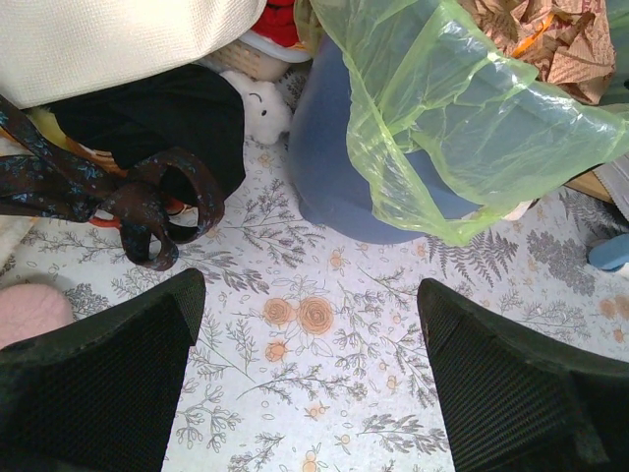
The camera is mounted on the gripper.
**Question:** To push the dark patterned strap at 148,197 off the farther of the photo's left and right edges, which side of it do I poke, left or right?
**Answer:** Left

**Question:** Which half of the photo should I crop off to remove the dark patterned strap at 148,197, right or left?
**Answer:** Left

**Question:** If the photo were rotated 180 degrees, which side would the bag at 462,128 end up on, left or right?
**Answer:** Left

